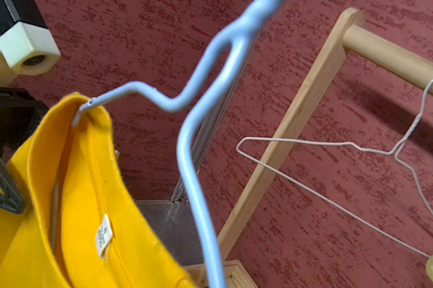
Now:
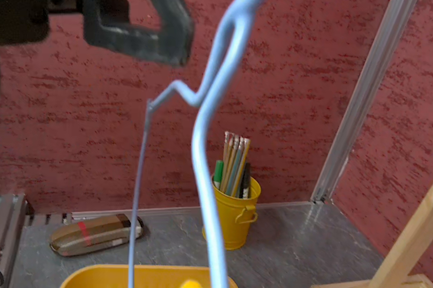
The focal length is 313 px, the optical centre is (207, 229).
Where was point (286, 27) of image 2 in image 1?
[152, 64]
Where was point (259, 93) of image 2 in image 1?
[129, 111]
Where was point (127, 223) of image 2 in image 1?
hidden
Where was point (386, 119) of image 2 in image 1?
[224, 146]
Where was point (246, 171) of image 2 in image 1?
hidden
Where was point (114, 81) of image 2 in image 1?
out of view
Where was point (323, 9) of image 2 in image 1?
[180, 57]
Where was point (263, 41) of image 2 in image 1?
[133, 71]
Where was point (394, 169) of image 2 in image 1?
[227, 183]
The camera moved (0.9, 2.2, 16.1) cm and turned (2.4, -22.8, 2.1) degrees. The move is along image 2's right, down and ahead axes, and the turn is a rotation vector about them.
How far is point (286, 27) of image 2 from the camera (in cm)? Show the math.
In image 1: (152, 64)
Lens distortion: small, but non-square pixels can throw off triangulation
Depth ≈ 58.4 cm
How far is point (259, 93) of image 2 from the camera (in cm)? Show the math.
In image 1: (129, 111)
Lens distortion: small, but non-square pixels can throw off triangulation
Depth ≈ 64.9 cm
